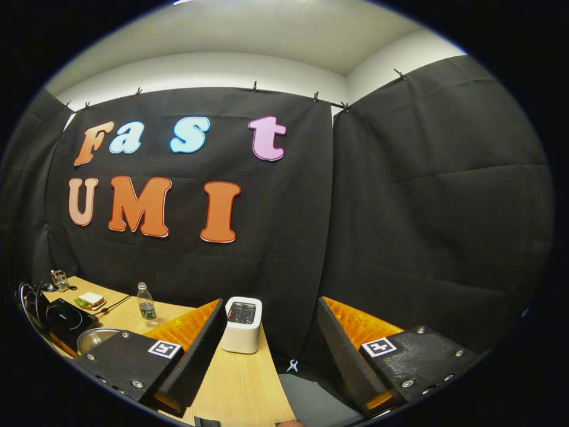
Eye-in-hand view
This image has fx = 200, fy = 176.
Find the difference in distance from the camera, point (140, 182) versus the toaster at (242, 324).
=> 10.7 inches.
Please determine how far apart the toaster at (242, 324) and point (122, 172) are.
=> I'd say 36.8 inches.
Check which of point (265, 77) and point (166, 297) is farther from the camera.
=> Point (265, 77) is the farther one.
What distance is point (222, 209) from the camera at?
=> That's 31.1 inches.
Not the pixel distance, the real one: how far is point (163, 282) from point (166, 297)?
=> Estimated: 3.7 inches.
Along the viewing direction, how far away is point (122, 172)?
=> 26.4 inches.
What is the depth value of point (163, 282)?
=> Maybe 28.3 inches.
